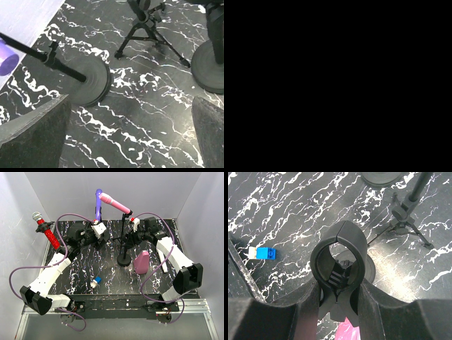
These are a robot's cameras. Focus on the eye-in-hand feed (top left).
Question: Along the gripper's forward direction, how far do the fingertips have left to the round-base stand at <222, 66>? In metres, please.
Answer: 0.198

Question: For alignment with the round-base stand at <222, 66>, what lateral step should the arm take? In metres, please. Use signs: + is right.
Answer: 0.161

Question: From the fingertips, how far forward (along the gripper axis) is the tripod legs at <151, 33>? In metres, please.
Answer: 0.268

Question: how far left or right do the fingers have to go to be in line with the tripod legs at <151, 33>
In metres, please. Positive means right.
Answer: 0.034

